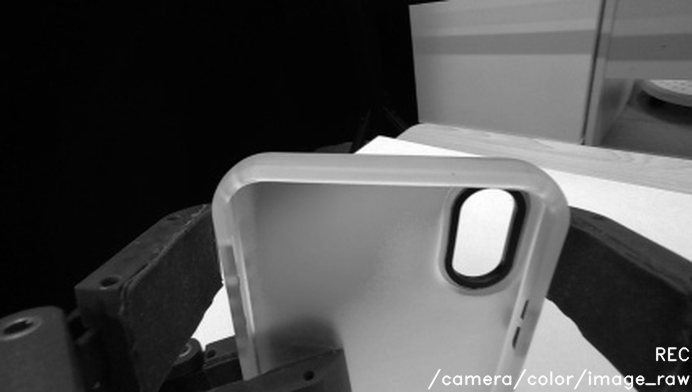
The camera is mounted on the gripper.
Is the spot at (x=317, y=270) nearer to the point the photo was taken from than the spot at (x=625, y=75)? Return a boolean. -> true
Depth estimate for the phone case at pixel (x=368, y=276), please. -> About 0.075 metres from the camera.
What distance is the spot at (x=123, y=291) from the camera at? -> Roughly 0.067 metres from the viewpoint.
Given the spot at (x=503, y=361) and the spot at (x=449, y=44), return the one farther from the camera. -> The spot at (x=449, y=44) lies farther out.
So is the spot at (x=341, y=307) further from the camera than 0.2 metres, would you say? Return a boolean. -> false
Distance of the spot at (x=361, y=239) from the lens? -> About 0.071 metres from the camera.
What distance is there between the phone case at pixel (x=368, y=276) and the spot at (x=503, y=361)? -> Close to 0.038 metres.
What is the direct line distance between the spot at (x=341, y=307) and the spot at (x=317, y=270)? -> Best guess: 0.012 metres.
